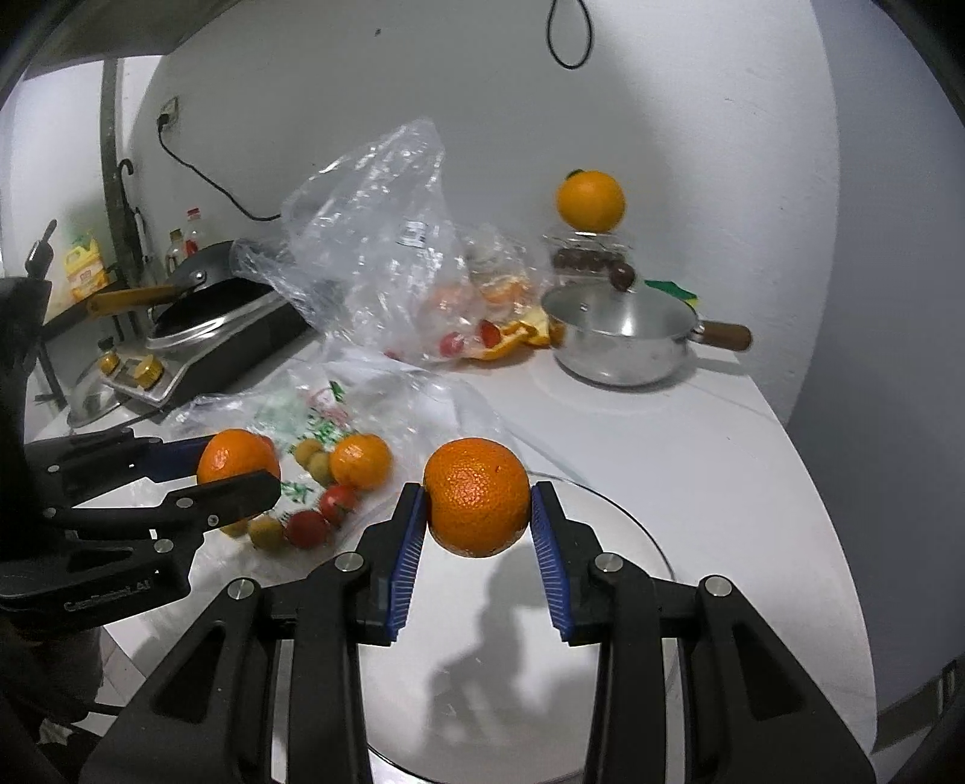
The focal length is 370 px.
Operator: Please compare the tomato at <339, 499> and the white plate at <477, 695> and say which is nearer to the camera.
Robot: the white plate
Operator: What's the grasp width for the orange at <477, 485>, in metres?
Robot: 0.031 metres
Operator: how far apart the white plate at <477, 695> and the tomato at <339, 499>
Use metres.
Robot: 0.149 metres
